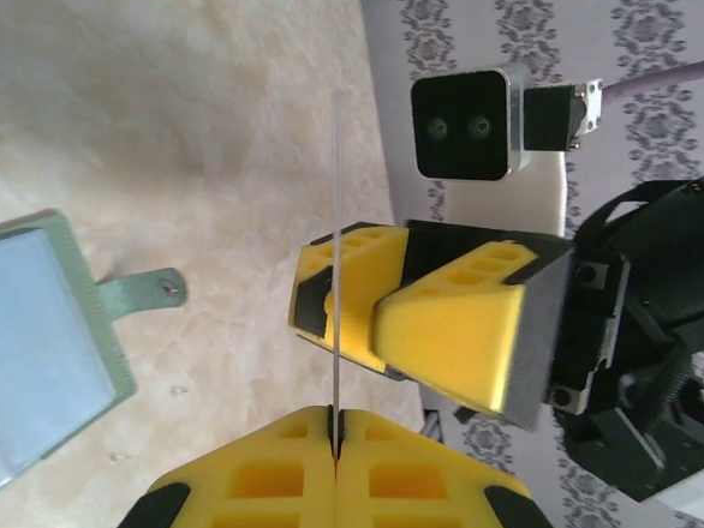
Q1. Which is farther away in this picture, the spot at (x=105, y=261) or the spot at (x=600, y=135)? Answer in a sentence.
A1. The more distant is the spot at (x=600, y=135).

Q2. In terms of depth, which comes first from the camera: the spot at (x=397, y=493) or the spot at (x=251, y=42)? Answer in a sentence.
A2. The spot at (x=397, y=493) sits closer.

Q3. Please determine how far apart the spot at (x=105, y=261) and the spot at (x=397, y=493) are. [cm] Tell me briefly.
A3. Approximately 23.6 cm.

